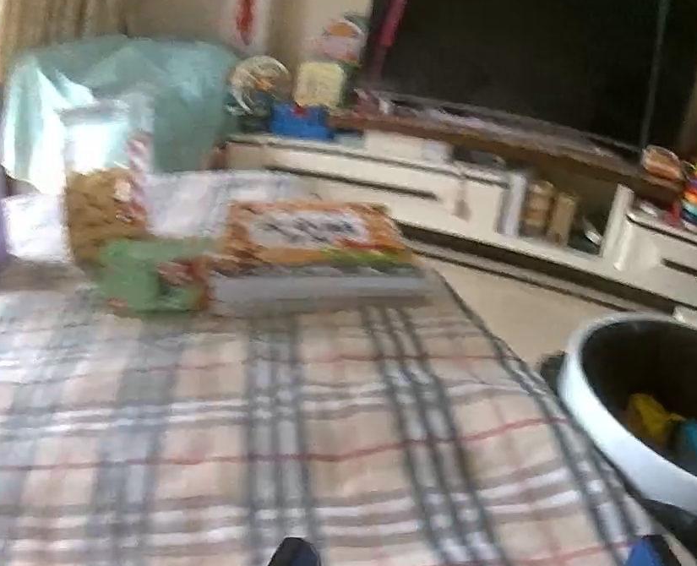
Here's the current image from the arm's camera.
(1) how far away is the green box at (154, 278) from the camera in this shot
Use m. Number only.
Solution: 0.37
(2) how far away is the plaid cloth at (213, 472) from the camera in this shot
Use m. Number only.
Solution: 0.23
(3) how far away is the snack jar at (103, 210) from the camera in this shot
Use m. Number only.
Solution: 0.45
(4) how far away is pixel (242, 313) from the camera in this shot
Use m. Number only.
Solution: 0.37
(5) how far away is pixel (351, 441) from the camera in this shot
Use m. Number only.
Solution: 0.25
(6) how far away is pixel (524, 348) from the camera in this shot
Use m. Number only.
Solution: 1.30
